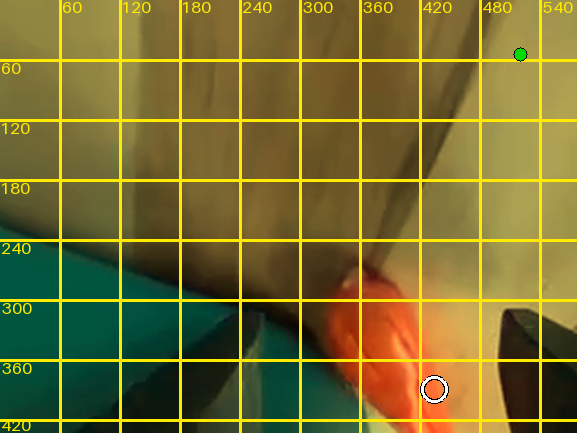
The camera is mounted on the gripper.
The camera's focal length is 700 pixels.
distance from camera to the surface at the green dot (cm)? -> Its depth is about 8.1 cm.
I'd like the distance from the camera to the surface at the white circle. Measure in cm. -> The camera is 12.4 cm from the surface at the white circle.
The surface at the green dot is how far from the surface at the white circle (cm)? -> Approximately 6.7 cm.
